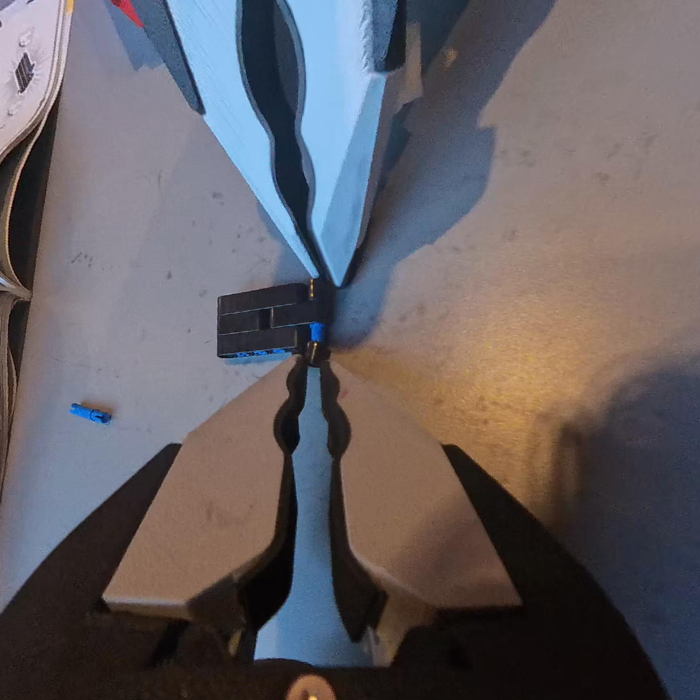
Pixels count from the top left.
- Guess how far the spot at pixel (x=71, y=278) is from the lens. Measure in cm.
- ~22.7cm.
- Guess how far the spot at pixel (x=496, y=63) is from the lens. Measure in cm.
- ~17.0cm.
- Guess how far the spot at pixel (x=388, y=628) is from the lens. Measure in cm.
- ~6.6cm.
